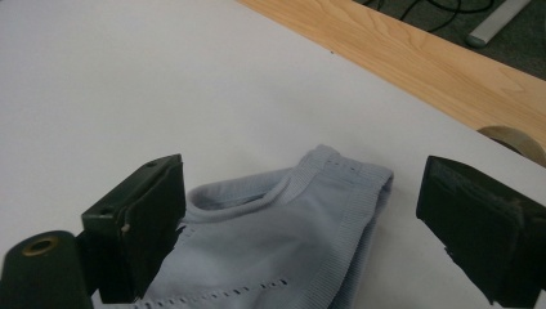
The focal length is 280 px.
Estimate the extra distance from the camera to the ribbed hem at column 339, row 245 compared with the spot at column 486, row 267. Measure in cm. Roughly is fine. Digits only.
7
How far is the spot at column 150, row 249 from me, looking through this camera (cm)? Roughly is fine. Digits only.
7
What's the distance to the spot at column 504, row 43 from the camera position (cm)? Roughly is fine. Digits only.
110
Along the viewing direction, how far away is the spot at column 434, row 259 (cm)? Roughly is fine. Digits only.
16
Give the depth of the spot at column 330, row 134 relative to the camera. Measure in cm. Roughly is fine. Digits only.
21
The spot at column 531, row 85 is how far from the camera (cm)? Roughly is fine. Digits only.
23
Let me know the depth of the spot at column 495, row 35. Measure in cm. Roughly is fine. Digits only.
109
